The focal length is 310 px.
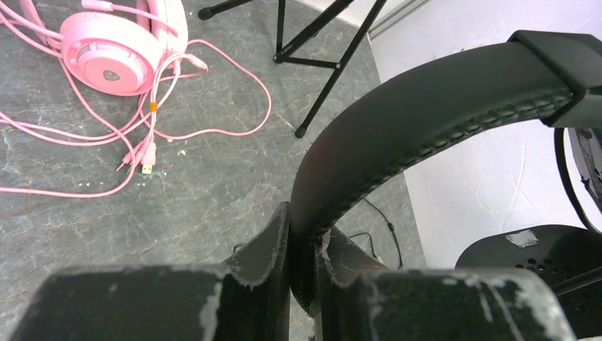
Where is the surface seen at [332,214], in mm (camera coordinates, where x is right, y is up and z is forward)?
(8, -12, 87)

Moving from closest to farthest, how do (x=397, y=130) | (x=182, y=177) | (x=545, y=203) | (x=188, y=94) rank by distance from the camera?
(x=397, y=130), (x=182, y=177), (x=188, y=94), (x=545, y=203)

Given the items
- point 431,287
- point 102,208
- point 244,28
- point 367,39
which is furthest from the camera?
point 367,39

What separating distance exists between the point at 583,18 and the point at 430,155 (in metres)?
0.769

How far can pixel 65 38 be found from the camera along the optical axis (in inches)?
12.70

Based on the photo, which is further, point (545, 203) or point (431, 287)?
point (545, 203)

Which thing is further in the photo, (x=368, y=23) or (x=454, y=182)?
(x=454, y=182)

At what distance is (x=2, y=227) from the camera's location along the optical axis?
0.307 metres

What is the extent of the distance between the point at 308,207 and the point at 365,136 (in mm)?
27

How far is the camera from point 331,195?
8.6 centimetres

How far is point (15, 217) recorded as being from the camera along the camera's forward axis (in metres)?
0.315

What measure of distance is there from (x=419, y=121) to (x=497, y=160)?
741mm

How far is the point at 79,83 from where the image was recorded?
38.2 centimetres

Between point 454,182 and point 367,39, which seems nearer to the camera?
point 454,182

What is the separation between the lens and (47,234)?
0.327 metres

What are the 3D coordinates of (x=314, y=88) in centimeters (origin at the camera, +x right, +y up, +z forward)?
(2.0, 18.3, 67.6)

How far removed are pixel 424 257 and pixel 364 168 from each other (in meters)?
0.801

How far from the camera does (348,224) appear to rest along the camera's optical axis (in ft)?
2.096

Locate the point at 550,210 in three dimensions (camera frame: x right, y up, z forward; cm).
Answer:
(50.4, -8.1, 62.5)

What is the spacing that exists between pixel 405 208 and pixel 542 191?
0.949ft

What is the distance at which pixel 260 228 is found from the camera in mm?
500

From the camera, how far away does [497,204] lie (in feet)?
2.282

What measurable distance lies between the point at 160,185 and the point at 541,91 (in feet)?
1.406
